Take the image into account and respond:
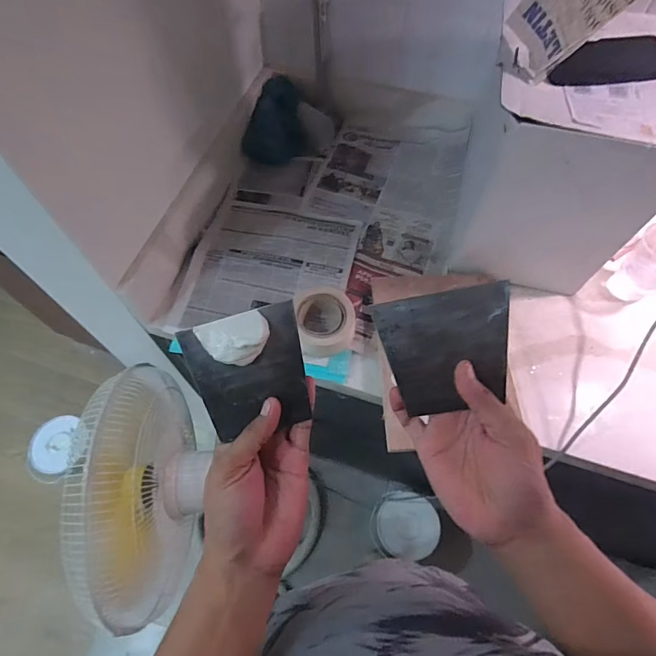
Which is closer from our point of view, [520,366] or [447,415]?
[447,415]

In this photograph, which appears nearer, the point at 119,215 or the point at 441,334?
the point at 441,334

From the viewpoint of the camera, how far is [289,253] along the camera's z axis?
0.766 metres

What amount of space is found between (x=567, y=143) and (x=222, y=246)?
22.21 inches

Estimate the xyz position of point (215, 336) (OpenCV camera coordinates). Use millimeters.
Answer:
(-88, 6, 326)

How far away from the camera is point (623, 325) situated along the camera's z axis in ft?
2.351

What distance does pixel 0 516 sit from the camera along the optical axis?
145.4 centimetres

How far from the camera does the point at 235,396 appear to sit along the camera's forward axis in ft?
1.115

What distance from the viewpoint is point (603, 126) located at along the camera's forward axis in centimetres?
51.7

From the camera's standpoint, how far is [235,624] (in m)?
0.299

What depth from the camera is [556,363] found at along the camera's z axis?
699 mm

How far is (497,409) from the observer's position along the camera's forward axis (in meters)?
0.316

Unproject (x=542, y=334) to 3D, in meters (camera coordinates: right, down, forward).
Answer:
(0.374, 0.012, 0.726)

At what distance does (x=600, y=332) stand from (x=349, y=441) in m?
0.851

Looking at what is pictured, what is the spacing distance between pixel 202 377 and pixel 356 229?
1.796ft

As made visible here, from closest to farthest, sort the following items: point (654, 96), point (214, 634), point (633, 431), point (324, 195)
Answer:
1. point (214, 634)
2. point (654, 96)
3. point (633, 431)
4. point (324, 195)

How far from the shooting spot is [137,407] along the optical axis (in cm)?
65.3

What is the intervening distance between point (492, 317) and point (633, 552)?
4.324ft

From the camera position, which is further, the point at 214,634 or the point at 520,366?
the point at 520,366

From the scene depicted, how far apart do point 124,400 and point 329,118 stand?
2.256 ft

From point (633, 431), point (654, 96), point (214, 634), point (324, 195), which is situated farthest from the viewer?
point (324, 195)

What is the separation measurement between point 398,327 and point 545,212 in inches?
16.92

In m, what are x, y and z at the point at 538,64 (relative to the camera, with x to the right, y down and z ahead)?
(0.298, -0.372, 0.588)
